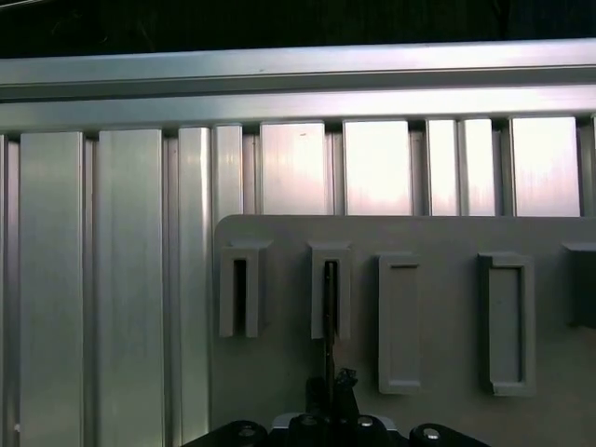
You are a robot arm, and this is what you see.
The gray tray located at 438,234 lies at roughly 16.6 centimeters from the camera.
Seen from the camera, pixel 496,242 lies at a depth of 16.6 centimeters.
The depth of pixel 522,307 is 15.4 centimeters.
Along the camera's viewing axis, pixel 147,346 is 17.4 centimeters out.
